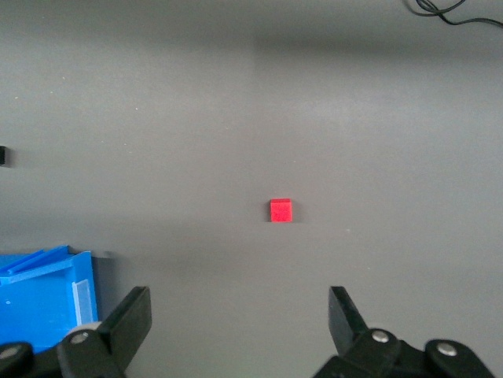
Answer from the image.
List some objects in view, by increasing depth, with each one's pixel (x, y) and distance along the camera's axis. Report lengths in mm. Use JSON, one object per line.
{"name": "red cube", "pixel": [280, 209], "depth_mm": 559}
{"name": "blue plastic bin", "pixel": [44, 295], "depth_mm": 620}

